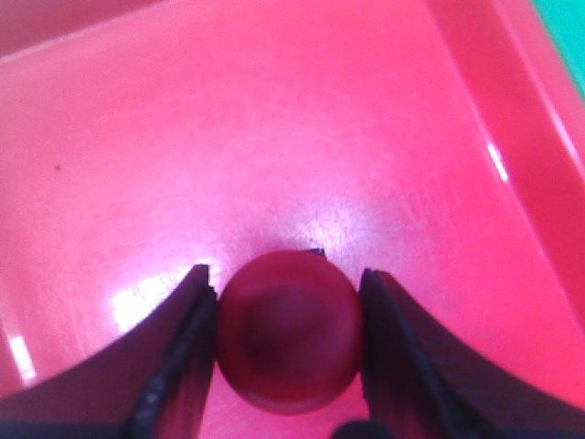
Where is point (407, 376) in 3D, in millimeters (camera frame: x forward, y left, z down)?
(85, -21, 33)

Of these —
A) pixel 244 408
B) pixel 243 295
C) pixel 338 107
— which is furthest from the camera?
pixel 338 107

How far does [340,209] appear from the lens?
187 millimetres

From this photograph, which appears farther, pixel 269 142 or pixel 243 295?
pixel 269 142

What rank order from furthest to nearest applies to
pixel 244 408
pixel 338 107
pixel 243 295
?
pixel 338 107 → pixel 244 408 → pixel 243 295

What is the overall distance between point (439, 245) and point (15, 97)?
187 millimetres

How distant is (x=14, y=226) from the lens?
0.597ft

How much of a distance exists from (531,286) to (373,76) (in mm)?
110

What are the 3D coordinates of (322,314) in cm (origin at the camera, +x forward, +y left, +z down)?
(10.7, -0.7, 2.7)

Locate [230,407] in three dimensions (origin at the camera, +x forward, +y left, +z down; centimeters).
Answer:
(17.2, 2.4, 7.9)

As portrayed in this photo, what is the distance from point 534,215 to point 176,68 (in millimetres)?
163

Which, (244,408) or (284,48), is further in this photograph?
(284,48)

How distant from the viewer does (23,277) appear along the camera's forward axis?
7.04 inches

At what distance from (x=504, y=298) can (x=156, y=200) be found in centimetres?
14.7

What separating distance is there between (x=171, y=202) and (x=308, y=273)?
0.308ft

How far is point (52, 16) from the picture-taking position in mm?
186

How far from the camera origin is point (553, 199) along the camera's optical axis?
17.6cm

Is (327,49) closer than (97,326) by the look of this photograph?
No

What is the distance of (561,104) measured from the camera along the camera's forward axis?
0.165 m

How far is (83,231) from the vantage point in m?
0.182

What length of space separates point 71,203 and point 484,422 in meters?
0.172

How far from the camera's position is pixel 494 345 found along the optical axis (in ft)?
0.593

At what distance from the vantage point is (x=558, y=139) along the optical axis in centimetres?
16.6
